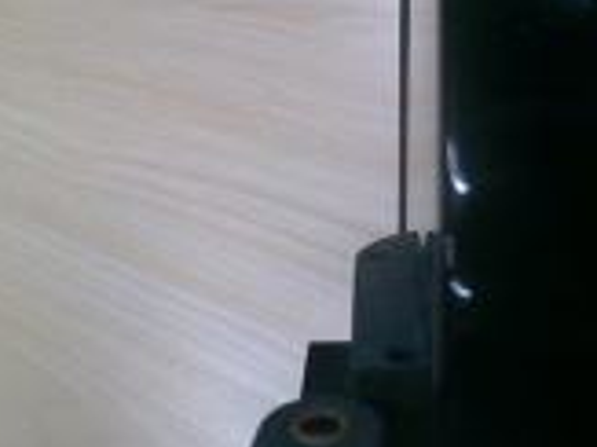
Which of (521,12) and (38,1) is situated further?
(38,1)

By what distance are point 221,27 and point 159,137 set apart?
86 millimetres

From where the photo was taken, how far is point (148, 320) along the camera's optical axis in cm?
32.0

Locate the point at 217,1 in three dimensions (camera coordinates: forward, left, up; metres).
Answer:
(0.463, 0.044, 0.125)

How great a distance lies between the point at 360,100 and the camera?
1.225ft

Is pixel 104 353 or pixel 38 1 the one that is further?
pixel 38 1

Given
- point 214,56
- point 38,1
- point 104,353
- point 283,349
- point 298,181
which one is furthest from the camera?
point 38,1

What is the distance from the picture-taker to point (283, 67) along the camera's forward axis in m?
0.406

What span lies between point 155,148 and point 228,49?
0.075 metres

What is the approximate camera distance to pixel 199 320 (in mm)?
312

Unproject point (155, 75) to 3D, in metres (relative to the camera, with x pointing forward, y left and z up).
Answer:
(0.432, 0.073, 0.078)

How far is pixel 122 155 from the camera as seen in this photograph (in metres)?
0.393

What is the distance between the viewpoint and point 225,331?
1.001 feet

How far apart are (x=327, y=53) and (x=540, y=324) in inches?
14.10

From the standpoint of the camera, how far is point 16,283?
1.162 feet

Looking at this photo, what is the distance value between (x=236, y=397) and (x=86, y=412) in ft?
0.190

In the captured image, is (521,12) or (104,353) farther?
(104,353)

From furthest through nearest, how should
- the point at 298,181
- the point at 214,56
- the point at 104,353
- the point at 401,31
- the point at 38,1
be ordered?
1. the point at 38,1
2. the point at 214,56
3. the point at 401,31
4. the point at 298,181
5. the point at 104,353

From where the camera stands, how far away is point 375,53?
0.394 metres

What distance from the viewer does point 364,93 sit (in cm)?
37.5

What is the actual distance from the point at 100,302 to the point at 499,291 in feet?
0.954

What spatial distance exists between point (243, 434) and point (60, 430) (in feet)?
0.232

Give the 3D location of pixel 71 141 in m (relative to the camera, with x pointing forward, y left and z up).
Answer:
(0.412, 0.111, 0.041)
